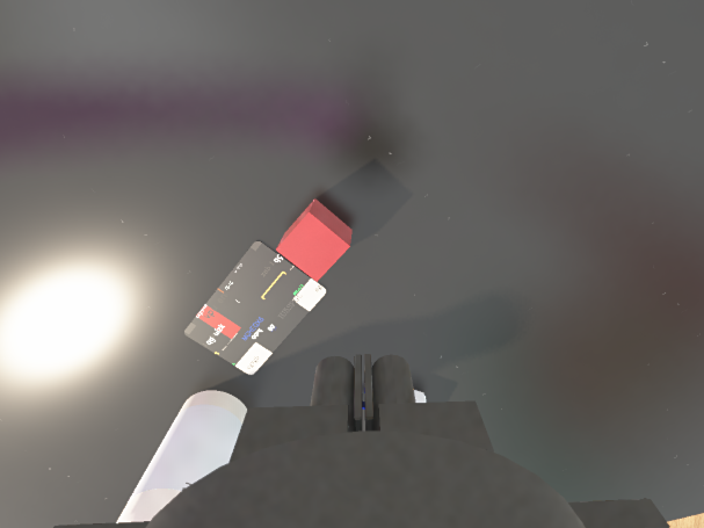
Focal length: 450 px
gripper tip distance to the bottle	20 cm
pixel (481, 385) in-plane gripper correction	8 cm right / 13 cm down
gripper advance to level with the card	17 cm
